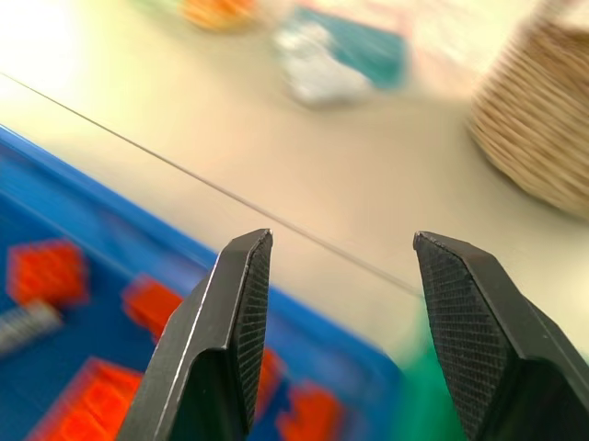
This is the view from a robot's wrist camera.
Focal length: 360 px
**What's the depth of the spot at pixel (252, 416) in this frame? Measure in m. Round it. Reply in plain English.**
The spot at pixel (252, 416) appears at a camera distance of 0.07 metres.

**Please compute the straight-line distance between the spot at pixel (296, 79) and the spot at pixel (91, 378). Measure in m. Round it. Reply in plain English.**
The spot at pixel (91, 378) lies at a distance from the spot at pixel (296, 79) of about 0.29 metres.

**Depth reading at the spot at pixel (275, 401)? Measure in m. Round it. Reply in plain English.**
In this image, the depth of the spot at pixel (275, 401) is roughly 0.17 metres.

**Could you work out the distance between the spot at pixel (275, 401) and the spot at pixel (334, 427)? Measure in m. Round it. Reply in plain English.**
A string stretched from the spot at pixel (275, 401) to the spot at pixel (334, 427) would measure 0.03 metres.

